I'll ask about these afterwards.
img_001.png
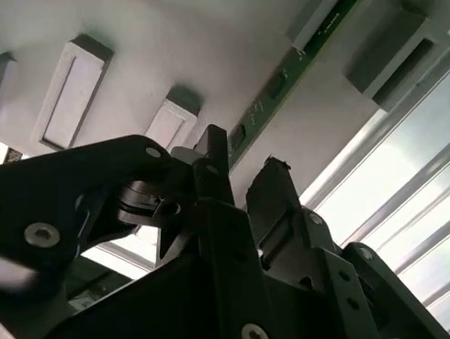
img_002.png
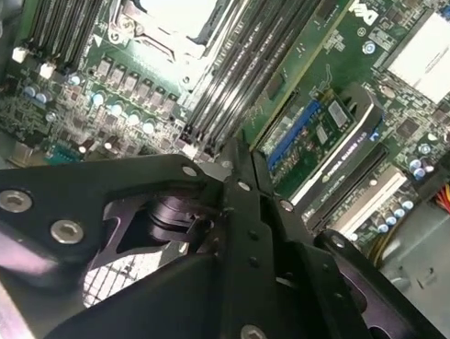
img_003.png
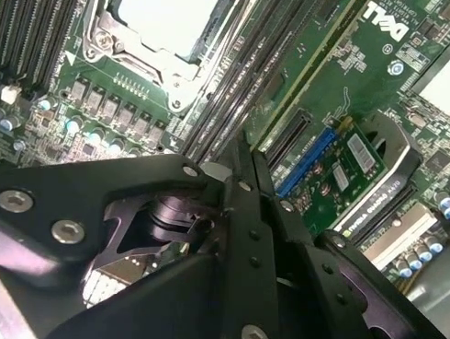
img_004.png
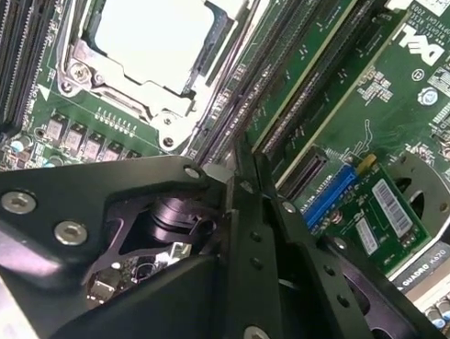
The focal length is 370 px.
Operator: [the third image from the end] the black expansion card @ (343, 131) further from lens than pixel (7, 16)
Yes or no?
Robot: no
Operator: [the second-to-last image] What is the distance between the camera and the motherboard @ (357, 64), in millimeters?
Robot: approx. 202 mm
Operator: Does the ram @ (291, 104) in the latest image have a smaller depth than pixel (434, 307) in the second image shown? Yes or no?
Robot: yes
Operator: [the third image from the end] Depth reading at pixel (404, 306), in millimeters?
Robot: approx. 105 mm
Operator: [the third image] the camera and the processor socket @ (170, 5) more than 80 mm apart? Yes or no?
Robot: yes
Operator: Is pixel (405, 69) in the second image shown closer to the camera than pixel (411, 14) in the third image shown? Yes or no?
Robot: no
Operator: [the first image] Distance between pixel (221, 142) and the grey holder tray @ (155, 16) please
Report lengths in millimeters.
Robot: approx. 65 mm
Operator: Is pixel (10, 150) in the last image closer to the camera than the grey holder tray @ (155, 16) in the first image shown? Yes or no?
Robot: no
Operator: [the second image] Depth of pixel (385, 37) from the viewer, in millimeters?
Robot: approx. 239 mm
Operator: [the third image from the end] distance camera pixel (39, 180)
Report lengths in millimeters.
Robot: approx. 80 mm
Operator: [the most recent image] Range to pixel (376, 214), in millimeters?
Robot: approx. 149 mm
